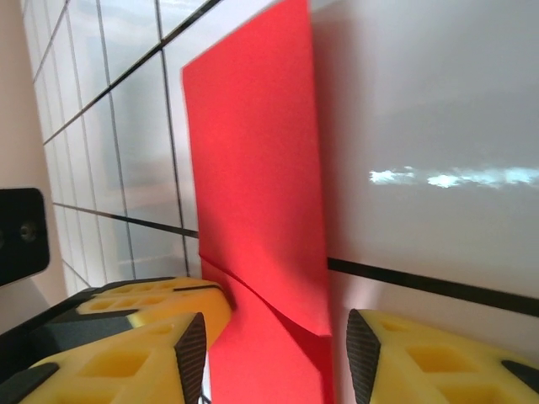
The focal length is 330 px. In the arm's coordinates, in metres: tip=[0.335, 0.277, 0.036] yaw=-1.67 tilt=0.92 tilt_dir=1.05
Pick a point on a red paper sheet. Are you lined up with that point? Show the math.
Red paper sheet: pixel (249, 87)
Spot straight below the gripper: (320, 309)
Error right in the image ≈ -0.028 m
Error up in the image ≈ 0.072 m
Image right, in the arm's axes = (cos(yaw), sin(yaw)) = (cos(-1.67), sin(-1.67)) = (-0.099, -0.995)
Image up, in the arm's axes = (-sin(yaw), cos(yaw)) = (0.995, -0.099)
Move = error right × image right + error up × image up = -0.028 × (-0.099, -0.995) + 0.072 × (0.995, -0.099) = (0.074, 0.021) m
New position = tip + move = (0.335, 0.277) + (0.074, 0.021) = (0.409, 0.298) m
Length of the move = √(0.074² + 0.021²) = 0.077 m
Lined up (within 0.02 m)? 0.077 ≥ 0.02, so no
